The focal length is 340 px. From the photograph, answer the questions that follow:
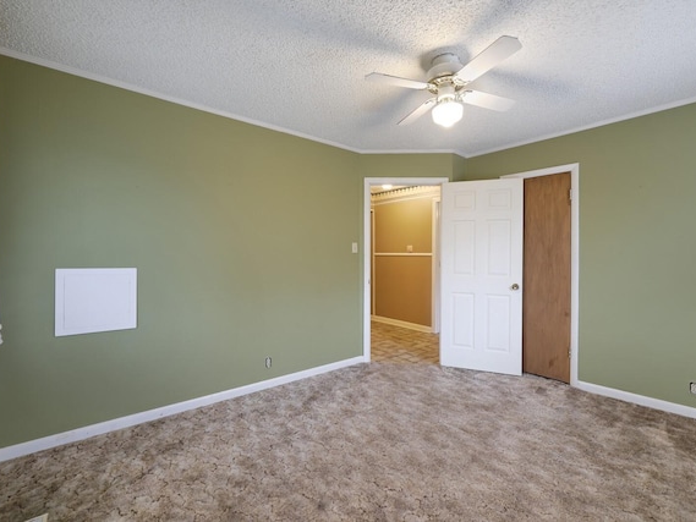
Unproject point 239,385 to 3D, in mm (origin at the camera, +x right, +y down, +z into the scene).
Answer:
(-961, 1110, 3076)

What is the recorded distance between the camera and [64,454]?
86.5 inches

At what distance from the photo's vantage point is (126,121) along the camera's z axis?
2.54 meters

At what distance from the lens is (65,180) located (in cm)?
232

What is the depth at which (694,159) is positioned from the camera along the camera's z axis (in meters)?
2.54

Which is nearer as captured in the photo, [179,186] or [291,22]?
[291,22]

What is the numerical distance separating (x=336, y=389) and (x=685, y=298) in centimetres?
296

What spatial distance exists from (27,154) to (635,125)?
454cm

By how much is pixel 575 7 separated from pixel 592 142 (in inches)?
73.0

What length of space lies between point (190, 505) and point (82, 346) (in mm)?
1360

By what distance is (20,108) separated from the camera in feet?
7.19

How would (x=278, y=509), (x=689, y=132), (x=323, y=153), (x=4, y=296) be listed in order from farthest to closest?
1. (x=323, y=153)
2. (x=689, y=132)
3. (x=4, y=296)
4. (x=278, y=509)

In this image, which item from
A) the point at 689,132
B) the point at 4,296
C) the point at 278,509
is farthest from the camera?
the point at 689,132

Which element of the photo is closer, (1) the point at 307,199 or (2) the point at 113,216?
(2) the point at 113,216

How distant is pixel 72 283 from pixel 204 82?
1.64 m

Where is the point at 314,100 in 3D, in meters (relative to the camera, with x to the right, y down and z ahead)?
(-0.26, -1.28, 2.73)

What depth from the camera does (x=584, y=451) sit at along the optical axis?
212 centimetres

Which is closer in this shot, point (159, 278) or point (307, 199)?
point (159, 278)

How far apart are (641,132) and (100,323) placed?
14.7 ft

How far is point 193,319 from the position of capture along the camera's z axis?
284cm

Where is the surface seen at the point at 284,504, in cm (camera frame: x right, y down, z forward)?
(-32, 122, 173)

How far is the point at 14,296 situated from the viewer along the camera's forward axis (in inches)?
85.4

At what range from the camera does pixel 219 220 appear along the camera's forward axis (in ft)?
9.73
